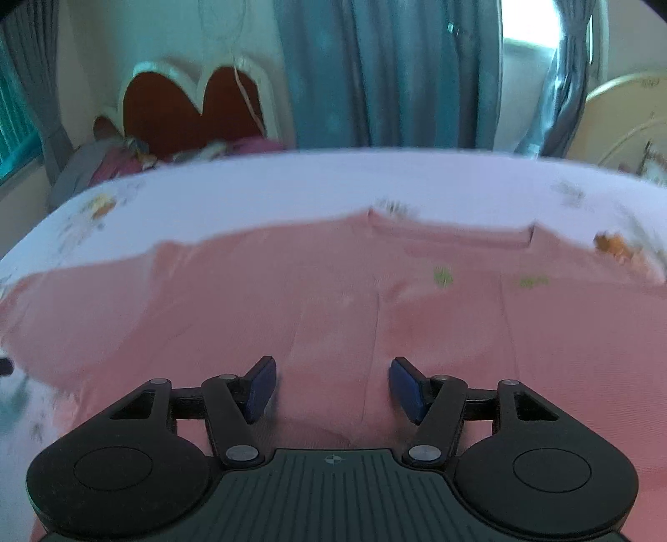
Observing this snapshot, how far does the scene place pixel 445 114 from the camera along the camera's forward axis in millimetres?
1008

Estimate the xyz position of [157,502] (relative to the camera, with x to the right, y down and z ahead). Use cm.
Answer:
(-3.0, 3.7, 3.8)

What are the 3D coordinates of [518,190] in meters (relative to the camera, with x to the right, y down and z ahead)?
(0.222, -0.115, 0.305)

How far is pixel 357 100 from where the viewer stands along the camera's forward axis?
108.1 centimetres

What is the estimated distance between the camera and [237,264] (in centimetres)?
26.7

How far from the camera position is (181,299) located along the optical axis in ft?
0.793

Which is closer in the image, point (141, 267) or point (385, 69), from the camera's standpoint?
point (141, 267)

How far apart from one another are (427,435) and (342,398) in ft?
0.350

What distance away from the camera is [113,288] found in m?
0.271

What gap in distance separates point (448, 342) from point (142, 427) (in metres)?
0.172

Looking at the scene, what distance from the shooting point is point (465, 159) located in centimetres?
37.4

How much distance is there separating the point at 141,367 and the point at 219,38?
5.056 ft

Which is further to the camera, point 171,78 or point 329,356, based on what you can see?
point 171,78

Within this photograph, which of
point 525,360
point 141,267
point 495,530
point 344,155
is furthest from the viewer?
point 344,155

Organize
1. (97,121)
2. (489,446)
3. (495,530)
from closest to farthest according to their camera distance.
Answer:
(495,530) < (489,446) < (97,121)

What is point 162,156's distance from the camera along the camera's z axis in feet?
4.918

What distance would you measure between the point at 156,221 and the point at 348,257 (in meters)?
0.284

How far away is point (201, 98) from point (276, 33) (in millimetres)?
497

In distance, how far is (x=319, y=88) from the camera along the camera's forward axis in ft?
3.497

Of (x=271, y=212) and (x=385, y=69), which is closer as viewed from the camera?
(x=271, y=212)

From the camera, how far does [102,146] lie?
1.240 metres

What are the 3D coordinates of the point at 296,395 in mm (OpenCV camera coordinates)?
(-19, 62, 171)

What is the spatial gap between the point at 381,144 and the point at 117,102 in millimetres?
1643
